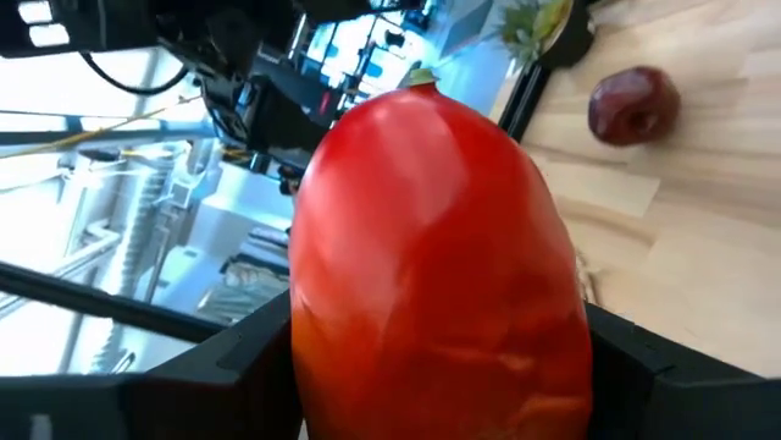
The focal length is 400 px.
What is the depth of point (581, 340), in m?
0.07
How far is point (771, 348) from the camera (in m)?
0.26
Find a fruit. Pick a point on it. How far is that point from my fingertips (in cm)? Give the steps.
Where the fingertips would meet: pixel (425, 291), depth ≈ 10.9 cm
Fruit: pixel (443, 347), depth ≈ 6.0 cm
Forward = object depth − fingertip depth = 6.0 − 10.9 = -4.9 cm
Right of the fingertips ≈ -0.2 cm
Down from the fingertips ≈ 0.0 cm
Total distance = √(forward² + right² + down²) = √((-4.9)² + (-0.2)² + 0.0²) = 4.9 cm
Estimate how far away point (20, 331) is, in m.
3.50
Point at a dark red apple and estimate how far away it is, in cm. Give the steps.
Location: (636, 98)
Opposite edges: (633, 67), (633, 143)
Apparent size = 143 − 67 = 76 px
Physical size ≈ 7.1 cm
Distance from the camera = focal length × physical size ÷ apparent size = 400 × 7.1 ÷ 76 = 37.4 cm
